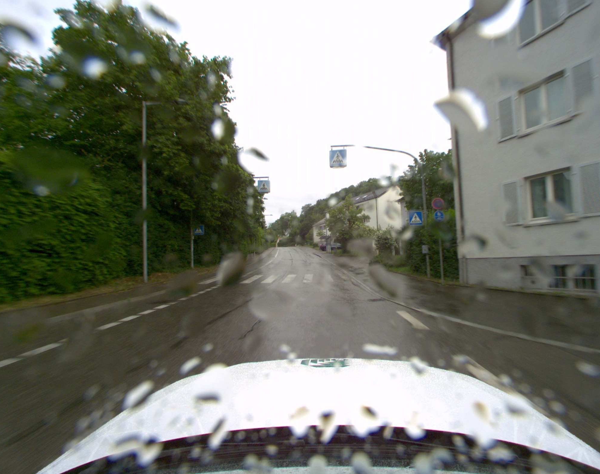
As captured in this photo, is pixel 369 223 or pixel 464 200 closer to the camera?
pixel 464 200

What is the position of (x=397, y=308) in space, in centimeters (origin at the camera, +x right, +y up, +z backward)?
(250, -179, -718)

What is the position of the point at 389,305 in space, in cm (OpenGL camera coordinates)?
(238, -179, -743)

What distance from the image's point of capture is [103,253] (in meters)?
10.9

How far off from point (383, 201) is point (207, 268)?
42552mm

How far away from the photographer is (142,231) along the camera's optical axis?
1401 centimetres

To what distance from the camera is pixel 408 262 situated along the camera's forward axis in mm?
14260

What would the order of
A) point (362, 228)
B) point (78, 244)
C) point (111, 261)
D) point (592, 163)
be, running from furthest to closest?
1. point (362, 228)
2. point (111, 261)
3. point (78, 244)
4. point (592, 163)

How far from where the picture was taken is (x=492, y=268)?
9331mm

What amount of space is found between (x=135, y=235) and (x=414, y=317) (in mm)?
12215

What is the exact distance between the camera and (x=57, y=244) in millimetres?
9070

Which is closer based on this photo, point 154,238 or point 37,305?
point 37,305

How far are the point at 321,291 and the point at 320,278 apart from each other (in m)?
4.71

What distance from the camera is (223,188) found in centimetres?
1756

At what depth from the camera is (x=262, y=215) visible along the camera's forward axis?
38686 mm

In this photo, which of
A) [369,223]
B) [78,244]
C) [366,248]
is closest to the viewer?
[78,244]

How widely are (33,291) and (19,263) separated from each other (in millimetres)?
832

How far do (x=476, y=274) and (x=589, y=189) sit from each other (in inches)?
154

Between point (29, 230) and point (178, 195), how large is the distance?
8.20m

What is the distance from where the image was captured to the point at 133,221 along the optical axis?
1354cm

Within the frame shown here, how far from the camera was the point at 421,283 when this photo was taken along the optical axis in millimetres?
11110

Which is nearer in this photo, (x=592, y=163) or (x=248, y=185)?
(x=592, y=163)

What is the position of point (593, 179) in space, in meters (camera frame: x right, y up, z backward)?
(7.66, 1.48, -7.10)
